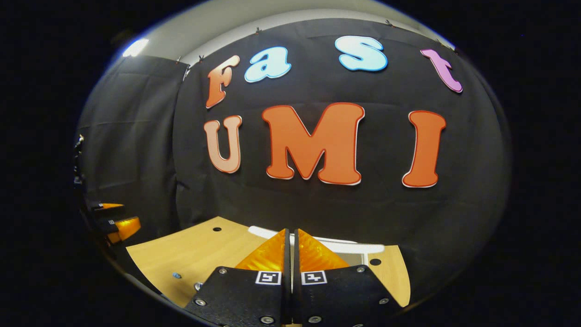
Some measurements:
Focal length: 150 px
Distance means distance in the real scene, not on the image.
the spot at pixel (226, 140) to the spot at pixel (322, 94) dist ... 17.9 inches
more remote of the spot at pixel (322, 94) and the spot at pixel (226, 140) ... the spot at pixel (226, 140)
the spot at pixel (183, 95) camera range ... 28.2 inches
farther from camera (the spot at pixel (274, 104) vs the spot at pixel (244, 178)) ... the spot at pixel (244, 178)
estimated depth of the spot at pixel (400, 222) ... 16.4 inches
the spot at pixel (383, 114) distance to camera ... 15.5 inches
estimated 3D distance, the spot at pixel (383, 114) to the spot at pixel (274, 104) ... 14.5 inches
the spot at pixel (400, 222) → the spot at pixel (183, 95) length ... 53.6 inches
